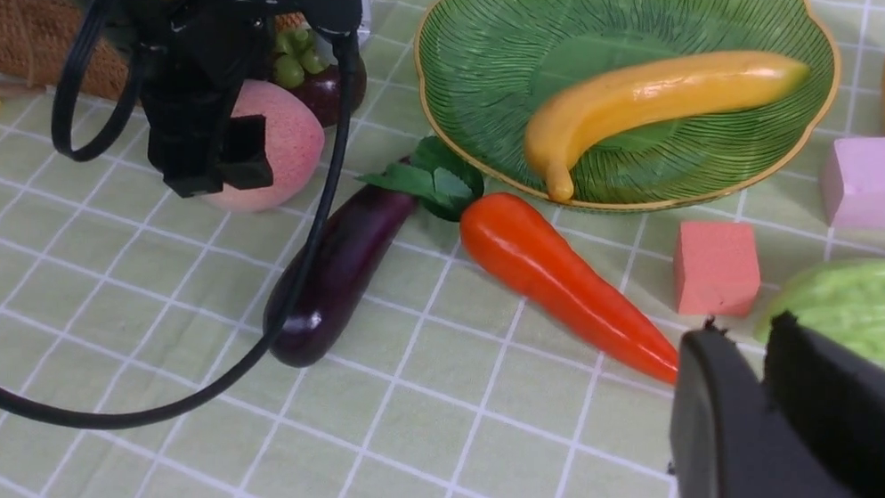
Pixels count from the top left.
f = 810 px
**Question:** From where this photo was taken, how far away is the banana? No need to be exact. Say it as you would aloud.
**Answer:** forty-six centimetres

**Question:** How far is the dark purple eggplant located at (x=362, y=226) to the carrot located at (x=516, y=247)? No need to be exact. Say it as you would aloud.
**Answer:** nine centimetres

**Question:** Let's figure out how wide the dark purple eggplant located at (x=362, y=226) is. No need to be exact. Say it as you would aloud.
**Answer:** three centimetres

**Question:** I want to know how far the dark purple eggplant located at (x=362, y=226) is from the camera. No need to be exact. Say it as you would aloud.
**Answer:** forty-five centimetres

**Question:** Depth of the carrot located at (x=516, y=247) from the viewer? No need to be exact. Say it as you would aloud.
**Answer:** forty-three centimetres

